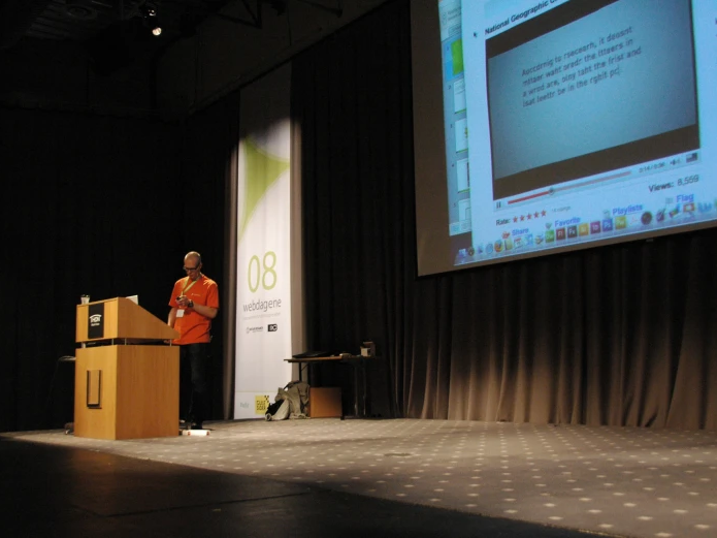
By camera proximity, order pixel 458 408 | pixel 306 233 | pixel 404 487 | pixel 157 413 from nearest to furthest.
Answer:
pixel 404 487, pixel 157 413, pixel 458 408, pixel 306 233

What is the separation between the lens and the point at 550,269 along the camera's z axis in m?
5.46

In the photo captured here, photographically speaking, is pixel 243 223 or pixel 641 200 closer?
pixel 641 200

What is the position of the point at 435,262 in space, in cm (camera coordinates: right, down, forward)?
(58, -5, 611)

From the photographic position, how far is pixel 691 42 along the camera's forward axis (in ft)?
14.4

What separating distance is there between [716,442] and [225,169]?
658 cm

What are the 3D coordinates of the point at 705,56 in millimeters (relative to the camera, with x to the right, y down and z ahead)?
(1848, -1133, 4300)

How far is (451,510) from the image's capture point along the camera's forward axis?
1970mm

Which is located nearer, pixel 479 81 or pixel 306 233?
pixel 479 81

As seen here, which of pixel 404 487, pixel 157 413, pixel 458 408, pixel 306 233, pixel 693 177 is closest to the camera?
pixel 404 487

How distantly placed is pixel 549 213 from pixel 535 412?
1363mm

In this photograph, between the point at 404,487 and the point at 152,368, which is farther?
the point at 152,368

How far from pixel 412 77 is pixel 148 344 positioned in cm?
295

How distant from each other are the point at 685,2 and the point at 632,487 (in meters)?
3.14

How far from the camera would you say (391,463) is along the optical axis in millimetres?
3152

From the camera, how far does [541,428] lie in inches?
194

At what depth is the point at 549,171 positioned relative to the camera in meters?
5.11

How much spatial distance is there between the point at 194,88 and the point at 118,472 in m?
7.66

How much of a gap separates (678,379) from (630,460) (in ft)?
5.81

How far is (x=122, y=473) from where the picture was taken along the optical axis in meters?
2.92

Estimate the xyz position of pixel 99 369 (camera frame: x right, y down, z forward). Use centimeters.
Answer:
(-160, 62, 508)

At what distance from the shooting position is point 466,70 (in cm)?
582

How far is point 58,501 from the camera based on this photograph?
2.23 meters
